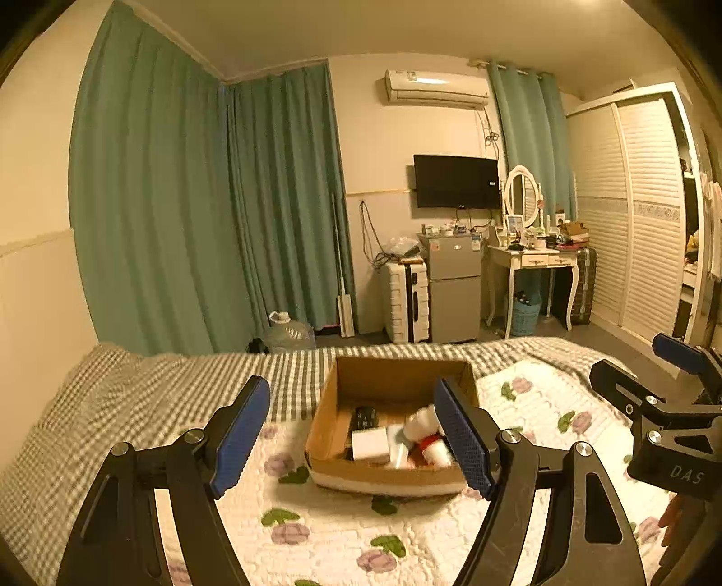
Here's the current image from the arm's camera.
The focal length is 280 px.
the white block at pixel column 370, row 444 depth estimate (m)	0.35
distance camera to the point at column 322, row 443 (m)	0.36
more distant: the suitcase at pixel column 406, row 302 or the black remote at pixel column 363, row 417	suitcase
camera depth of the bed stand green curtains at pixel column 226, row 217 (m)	1.93
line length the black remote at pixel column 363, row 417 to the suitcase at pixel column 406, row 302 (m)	1.50
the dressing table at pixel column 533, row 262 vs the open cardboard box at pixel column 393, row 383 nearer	open cardboard box
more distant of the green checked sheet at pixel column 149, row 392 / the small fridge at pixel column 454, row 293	small fridge
